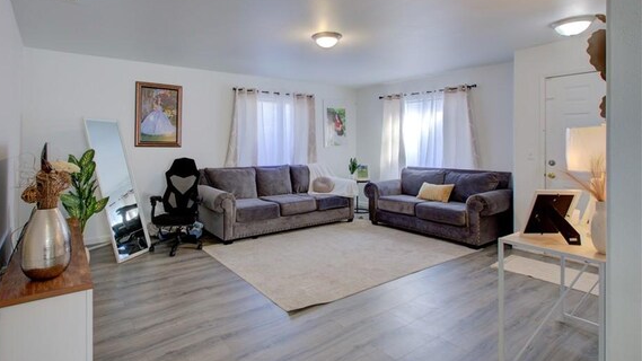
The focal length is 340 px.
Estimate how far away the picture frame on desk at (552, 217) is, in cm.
181.7
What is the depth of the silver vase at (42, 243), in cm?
139.7
